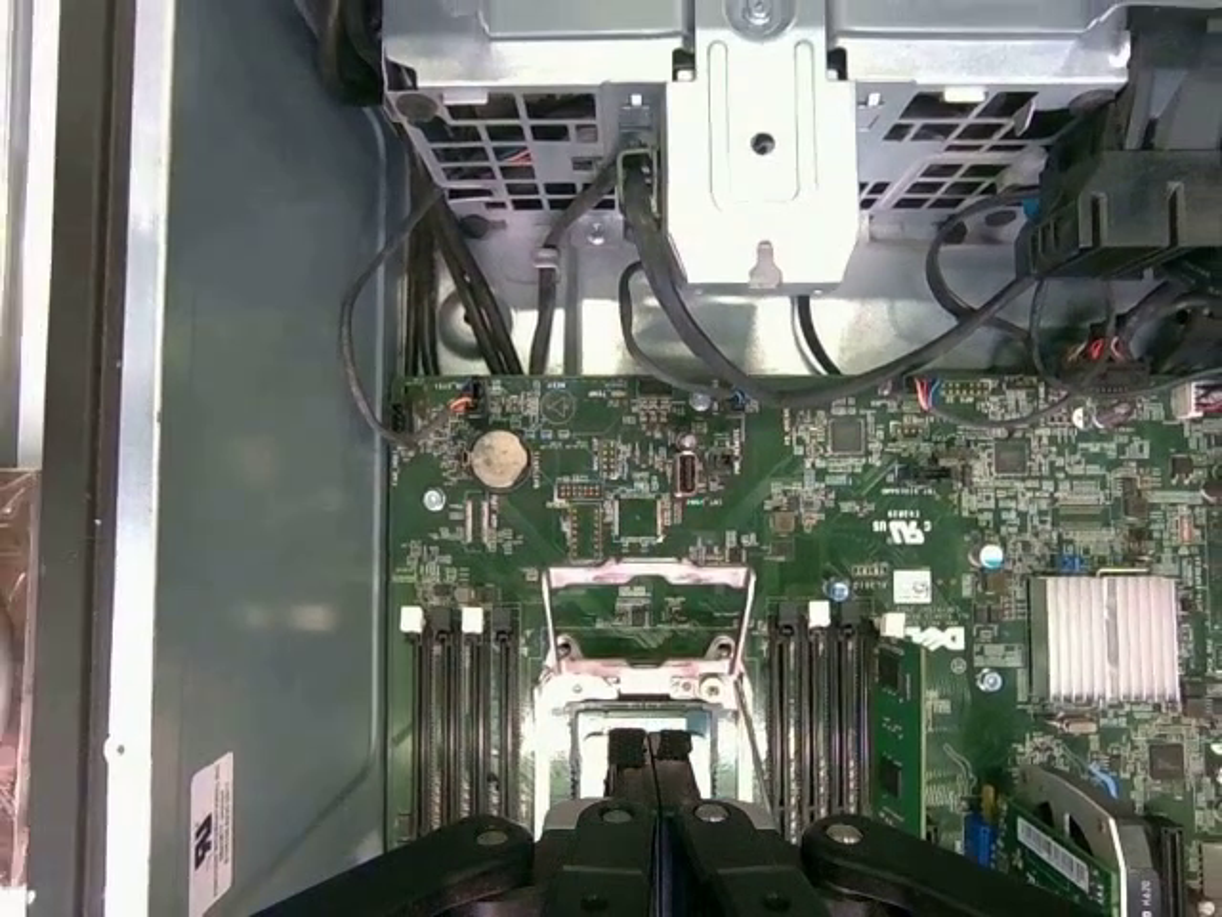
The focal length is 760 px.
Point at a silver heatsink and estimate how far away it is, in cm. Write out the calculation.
Location: (1104, 631)
Edges: (1032, 639), (1177, 639)
Apparent span = 1177 − 1032 = 145 px
True span ≈ 4.7 cm
Distance = focal length × true span / apparent span = 760 × 4.7 / 145 = 24.6 cm
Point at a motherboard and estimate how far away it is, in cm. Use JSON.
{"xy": [913, 619], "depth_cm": 26.4}
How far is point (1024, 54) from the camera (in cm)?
19.3
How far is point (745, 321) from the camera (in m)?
0.284
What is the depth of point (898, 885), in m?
0.097
